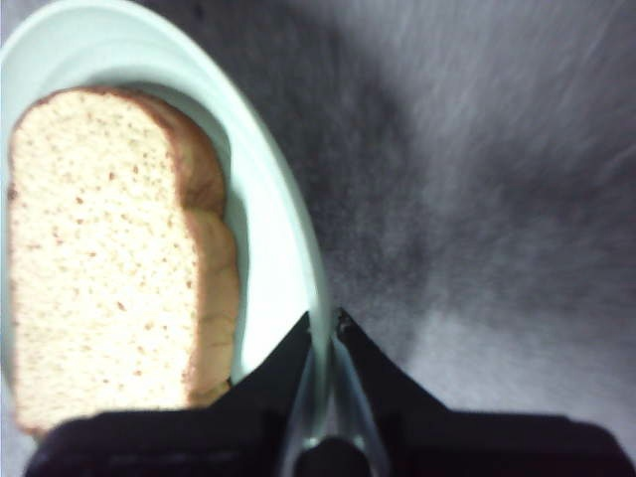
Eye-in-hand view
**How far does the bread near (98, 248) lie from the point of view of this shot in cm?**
16.6 cm

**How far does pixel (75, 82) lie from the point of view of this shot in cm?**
17.8 cm

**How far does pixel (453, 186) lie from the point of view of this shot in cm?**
13.7 cm

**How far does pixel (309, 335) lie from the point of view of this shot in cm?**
11.3 cm

